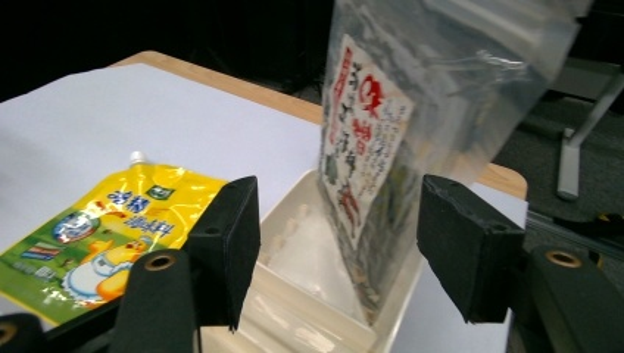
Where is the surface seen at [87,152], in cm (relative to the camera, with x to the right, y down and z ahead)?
(-31.2, -3.4, 44.3)

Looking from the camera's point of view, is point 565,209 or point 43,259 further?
point 565,209

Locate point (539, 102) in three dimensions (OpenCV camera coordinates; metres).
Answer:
(1.319, -0.430, 1.837)

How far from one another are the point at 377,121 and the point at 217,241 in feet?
0.479

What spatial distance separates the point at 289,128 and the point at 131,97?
0.287 m

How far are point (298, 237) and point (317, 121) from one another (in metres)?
0.231

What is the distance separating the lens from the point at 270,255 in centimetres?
32.1

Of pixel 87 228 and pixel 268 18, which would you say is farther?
pixel 268 18

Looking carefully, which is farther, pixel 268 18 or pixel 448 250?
pixel 268 18

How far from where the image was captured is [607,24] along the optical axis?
4.176ft

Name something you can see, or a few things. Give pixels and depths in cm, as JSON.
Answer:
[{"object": "bag", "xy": [376, 147], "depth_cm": 19.5}]

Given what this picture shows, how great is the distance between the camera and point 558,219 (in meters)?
1.184

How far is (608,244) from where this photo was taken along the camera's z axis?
3.632 ft

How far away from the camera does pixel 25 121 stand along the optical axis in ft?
1.611

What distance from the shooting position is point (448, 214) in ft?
0.270

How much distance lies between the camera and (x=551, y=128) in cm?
165.9

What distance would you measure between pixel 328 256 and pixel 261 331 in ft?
0.327

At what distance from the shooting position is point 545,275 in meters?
0.059
